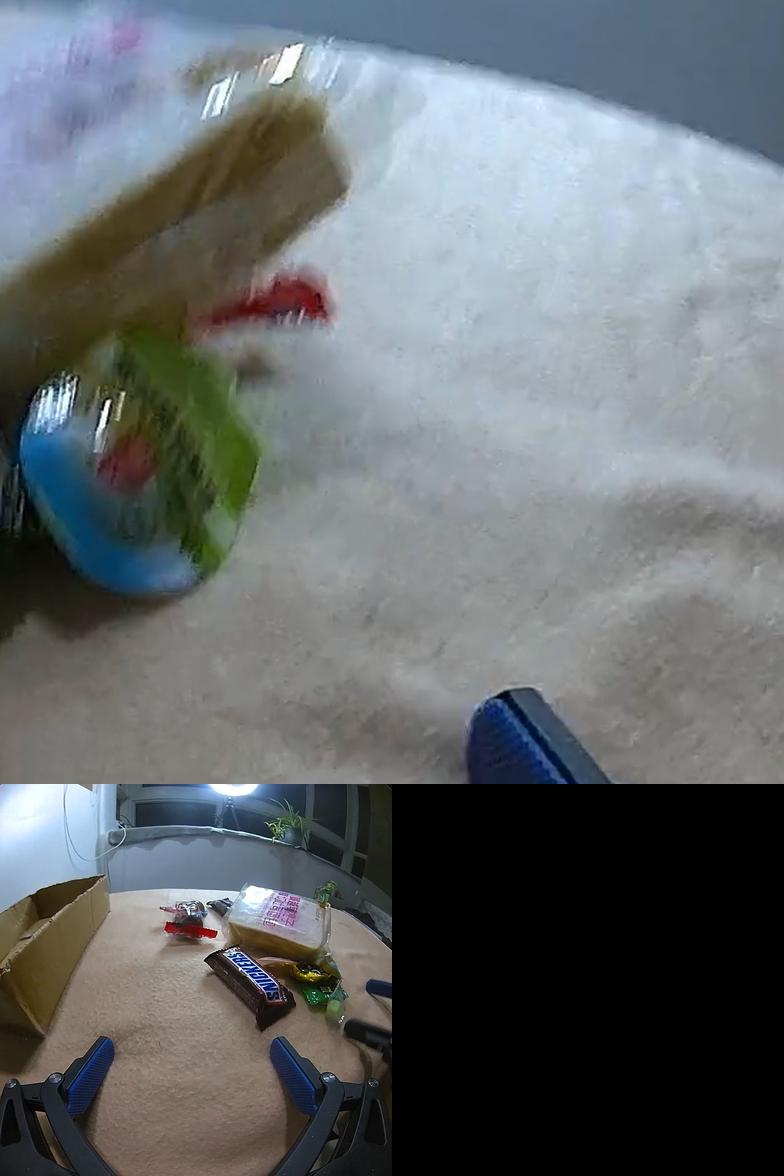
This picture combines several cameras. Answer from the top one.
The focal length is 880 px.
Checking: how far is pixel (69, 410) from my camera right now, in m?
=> 0.13 meters
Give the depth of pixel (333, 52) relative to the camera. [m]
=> 0.38 meters
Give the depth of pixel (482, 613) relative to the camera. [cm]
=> 15 centimeters
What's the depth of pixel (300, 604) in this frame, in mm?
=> 145 millimeters
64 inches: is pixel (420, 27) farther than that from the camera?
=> nope
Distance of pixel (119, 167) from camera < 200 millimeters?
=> yep
